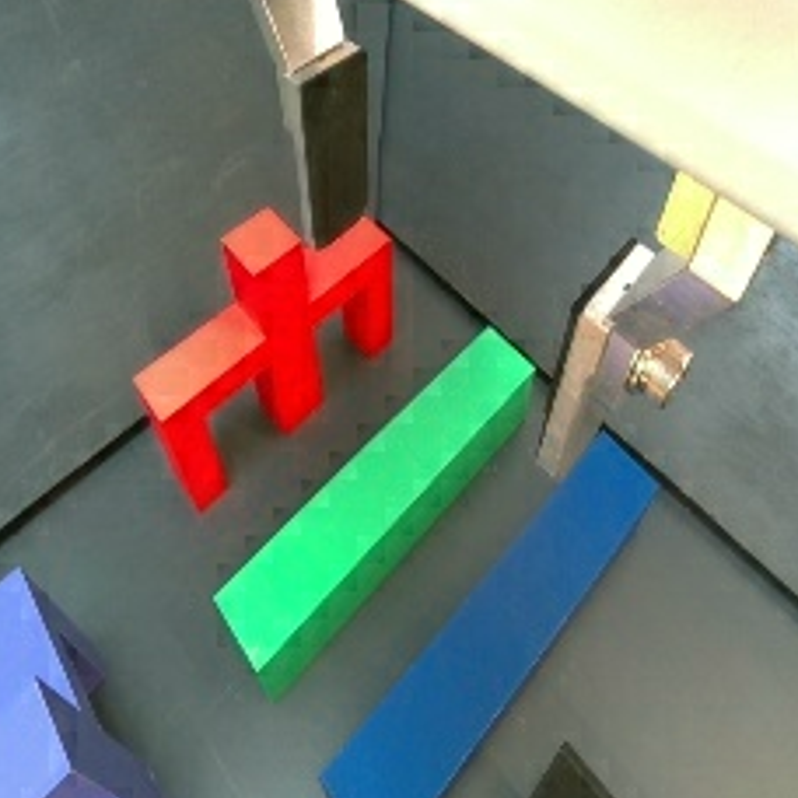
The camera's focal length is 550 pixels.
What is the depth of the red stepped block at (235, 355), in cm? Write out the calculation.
Actual size ≈ 15.6 cm
Edge pixels: (156, 429), (375, 228)
Apparent size = √((375 − 156)² + (429 − 228)²) = 297 px
Depth = focal length × actual size ÷ apparent size = 550 × 15.6 ÷ 297 = 28.9 cm
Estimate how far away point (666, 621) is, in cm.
29.3
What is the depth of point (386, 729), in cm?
23.1
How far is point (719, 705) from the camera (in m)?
0.272
